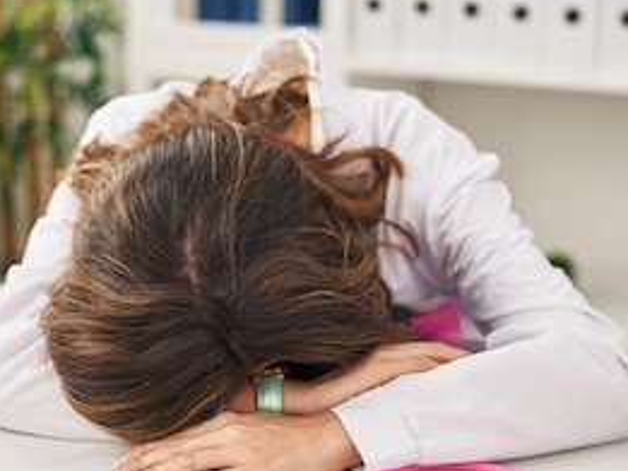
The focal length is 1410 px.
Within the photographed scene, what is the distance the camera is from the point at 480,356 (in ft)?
4.09

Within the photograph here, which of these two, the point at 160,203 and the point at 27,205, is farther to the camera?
the point at 27,205

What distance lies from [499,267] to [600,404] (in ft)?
0.64

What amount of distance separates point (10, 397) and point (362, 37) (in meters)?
1.56

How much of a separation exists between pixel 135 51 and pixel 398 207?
1482mm

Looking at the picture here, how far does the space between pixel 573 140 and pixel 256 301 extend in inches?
73.3

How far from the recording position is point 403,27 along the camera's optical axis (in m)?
2.65

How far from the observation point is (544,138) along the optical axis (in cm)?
293

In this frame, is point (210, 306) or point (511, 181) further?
point (511, 181)

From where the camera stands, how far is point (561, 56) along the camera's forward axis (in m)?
2.55

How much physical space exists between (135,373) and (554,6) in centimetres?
157

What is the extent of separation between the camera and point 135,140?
1320mm

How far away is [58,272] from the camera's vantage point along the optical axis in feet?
4.46

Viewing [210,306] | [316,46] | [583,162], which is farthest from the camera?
[583,162]

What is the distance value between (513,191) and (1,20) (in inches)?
46.1

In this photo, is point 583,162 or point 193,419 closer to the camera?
point 193,419

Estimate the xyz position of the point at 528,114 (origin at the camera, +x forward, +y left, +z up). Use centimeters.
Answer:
(294, -44, 25)

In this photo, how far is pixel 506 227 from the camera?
56.0 inches

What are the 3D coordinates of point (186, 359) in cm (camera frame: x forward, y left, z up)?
(116, 11, -10)

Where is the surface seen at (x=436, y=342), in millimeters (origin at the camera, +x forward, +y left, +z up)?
(1398, -121, -106)

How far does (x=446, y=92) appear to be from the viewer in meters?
2.96

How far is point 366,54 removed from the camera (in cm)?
268

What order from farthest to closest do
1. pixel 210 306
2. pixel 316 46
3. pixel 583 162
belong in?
1. pixel 583 162
2. pixel 316 46
3. pixel 210 306
